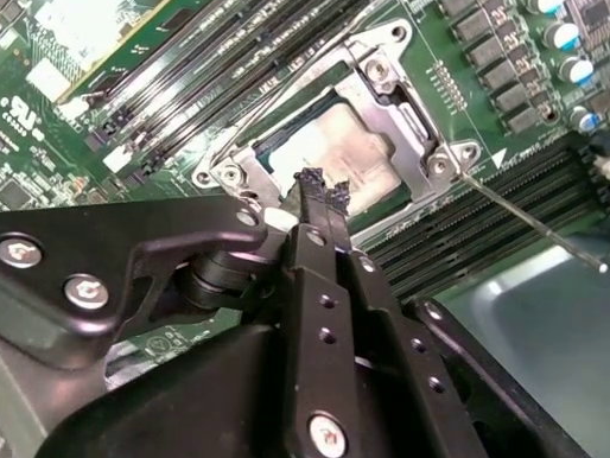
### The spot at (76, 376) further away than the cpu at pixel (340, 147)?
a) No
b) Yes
a)

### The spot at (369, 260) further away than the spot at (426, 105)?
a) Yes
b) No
b)

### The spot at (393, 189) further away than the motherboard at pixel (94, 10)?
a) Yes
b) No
a)

